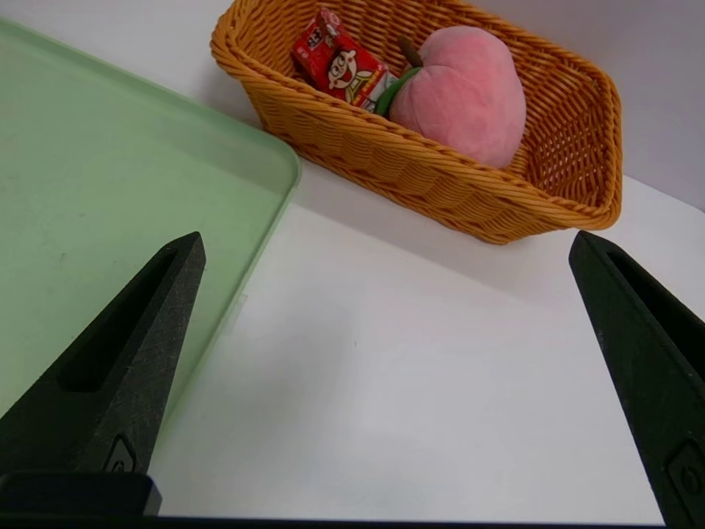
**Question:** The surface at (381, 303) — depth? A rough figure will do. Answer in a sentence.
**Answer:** Its depth is about 33 cm.

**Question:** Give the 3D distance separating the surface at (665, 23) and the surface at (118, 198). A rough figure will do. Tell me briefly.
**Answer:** 44 cm

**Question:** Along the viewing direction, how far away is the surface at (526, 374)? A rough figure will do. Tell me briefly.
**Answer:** 33 cm, roughly.

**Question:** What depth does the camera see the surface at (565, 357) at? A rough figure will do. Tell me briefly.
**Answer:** Depth: 35 cm.

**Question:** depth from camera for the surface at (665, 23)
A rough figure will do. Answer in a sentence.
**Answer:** It's about 38 cm away.

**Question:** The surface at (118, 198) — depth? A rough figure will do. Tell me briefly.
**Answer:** Maybe 31 cm.

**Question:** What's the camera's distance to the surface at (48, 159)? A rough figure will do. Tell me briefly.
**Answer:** 32 cm or so.

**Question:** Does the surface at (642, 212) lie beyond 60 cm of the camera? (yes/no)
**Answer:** no

